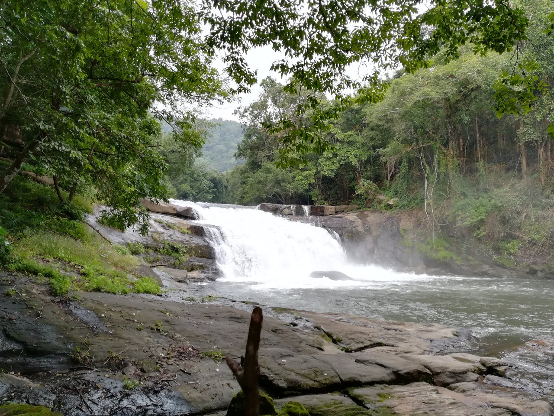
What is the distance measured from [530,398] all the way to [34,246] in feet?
29.7

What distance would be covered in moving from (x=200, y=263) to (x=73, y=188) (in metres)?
5.66

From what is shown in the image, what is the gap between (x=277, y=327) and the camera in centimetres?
621

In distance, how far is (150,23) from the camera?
22.4 ft

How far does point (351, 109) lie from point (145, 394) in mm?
27366

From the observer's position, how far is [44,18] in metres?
5.52

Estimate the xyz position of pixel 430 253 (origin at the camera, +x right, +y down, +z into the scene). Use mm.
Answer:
(8787, 2590, 20266)

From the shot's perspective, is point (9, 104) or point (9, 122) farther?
point (9, 122)

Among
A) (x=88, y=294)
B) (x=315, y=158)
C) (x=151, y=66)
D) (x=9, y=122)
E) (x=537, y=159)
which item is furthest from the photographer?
(x=315, y=158)

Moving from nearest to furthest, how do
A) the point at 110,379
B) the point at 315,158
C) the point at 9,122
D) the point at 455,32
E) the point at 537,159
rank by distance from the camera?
the point at 110,379
the point at 455,32
the point at 9,122
the point at 537,159
the point at 315,158

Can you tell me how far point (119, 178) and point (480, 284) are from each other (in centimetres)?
1548

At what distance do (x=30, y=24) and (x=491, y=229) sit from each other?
21.0 m

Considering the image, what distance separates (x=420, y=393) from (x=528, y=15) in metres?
20.3

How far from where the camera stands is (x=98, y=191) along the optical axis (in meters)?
10.5

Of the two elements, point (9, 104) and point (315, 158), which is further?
point (315, 158)

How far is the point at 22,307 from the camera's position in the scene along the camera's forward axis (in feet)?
14.2

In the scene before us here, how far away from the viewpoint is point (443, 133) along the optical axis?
70.9 ft

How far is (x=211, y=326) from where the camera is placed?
18.7ft

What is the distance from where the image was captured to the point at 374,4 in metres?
3.83

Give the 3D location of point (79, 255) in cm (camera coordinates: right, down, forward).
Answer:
(-468, 112, 838)

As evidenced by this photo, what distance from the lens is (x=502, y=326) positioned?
28.4ft

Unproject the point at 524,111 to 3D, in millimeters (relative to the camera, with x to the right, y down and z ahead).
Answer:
(2534, -989, 3619)

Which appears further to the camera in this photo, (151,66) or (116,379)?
(151,66)
